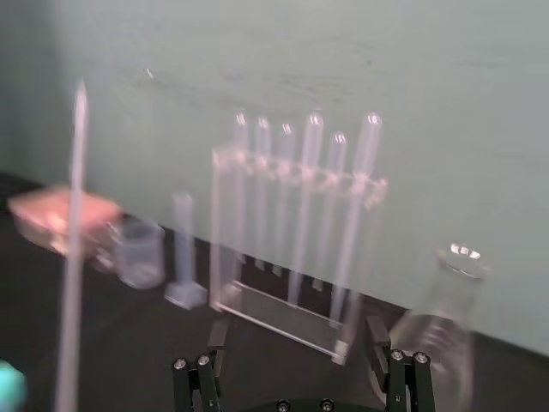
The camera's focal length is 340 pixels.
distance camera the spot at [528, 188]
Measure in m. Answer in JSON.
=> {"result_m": 0.519}
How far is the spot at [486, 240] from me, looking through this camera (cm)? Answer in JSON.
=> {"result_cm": 57.8}
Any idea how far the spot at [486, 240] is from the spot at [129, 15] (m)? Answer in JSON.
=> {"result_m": 0.854}
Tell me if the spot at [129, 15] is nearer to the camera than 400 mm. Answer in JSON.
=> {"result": false}
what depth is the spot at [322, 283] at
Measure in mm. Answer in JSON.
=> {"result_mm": 447}
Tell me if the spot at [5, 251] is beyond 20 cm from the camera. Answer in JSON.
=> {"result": true}
